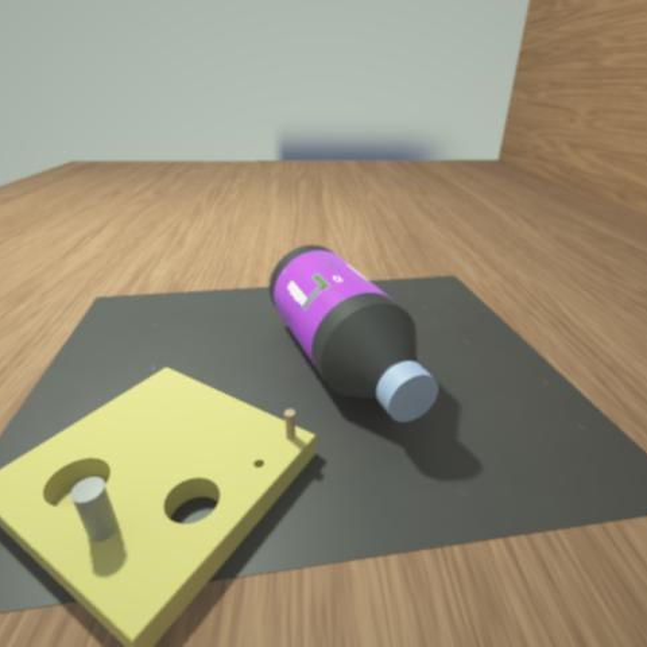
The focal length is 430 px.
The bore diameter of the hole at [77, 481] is 3 cm.
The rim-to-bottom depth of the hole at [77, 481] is 1 cm.
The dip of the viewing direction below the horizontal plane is 29 degrees.
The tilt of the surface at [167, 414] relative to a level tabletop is 0 degrees.
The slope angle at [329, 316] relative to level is 44 degrees.
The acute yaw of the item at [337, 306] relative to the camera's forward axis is 23 degrees.
